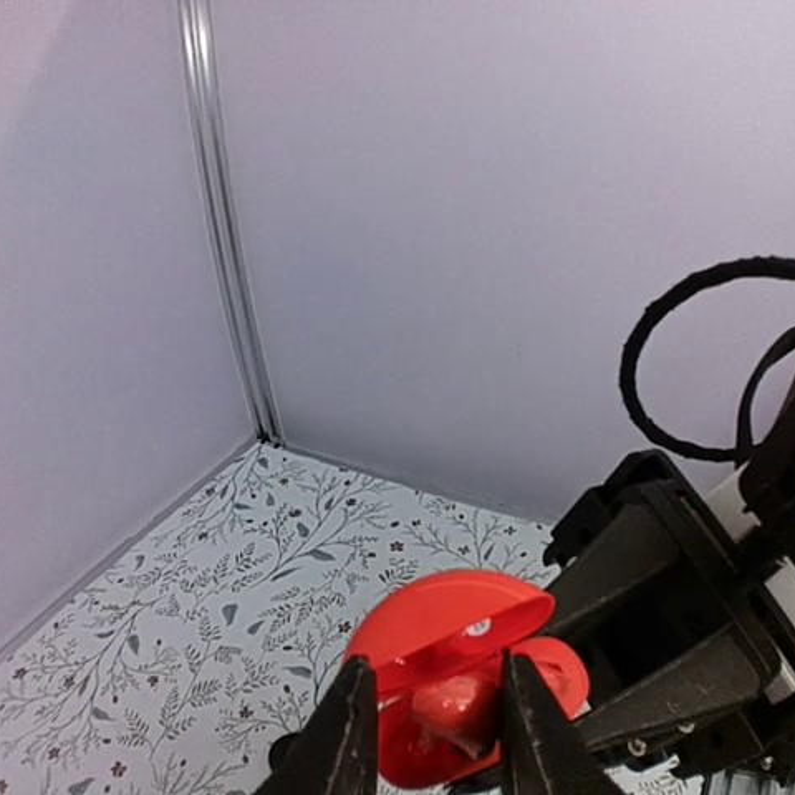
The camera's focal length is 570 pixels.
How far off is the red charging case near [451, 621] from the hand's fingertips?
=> ~11 mm.
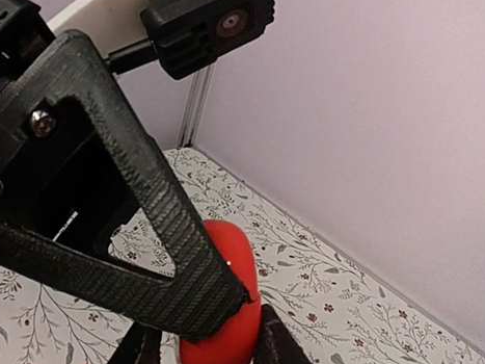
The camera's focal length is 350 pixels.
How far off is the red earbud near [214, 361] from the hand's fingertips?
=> ~20 mm.
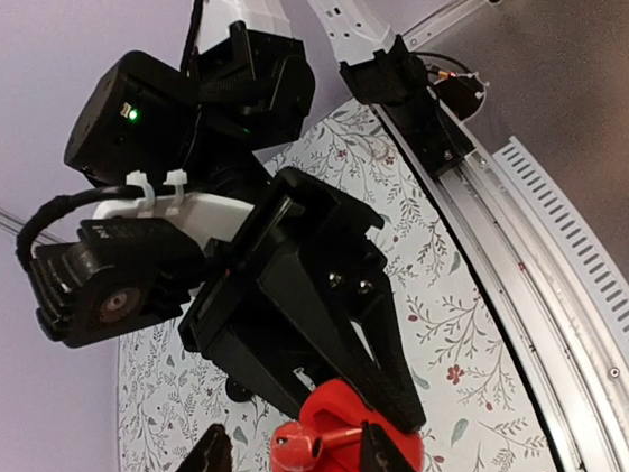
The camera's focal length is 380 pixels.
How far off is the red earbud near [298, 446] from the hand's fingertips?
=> ~20 mm.
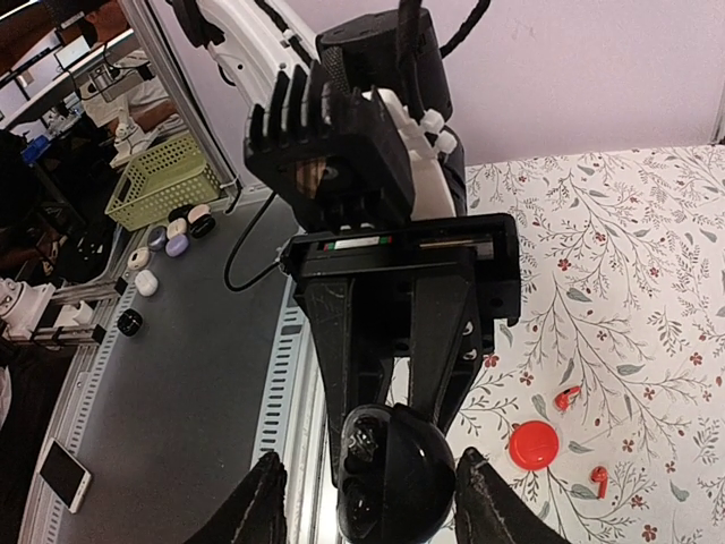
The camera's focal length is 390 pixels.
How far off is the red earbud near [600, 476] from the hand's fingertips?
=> ~321 mm.
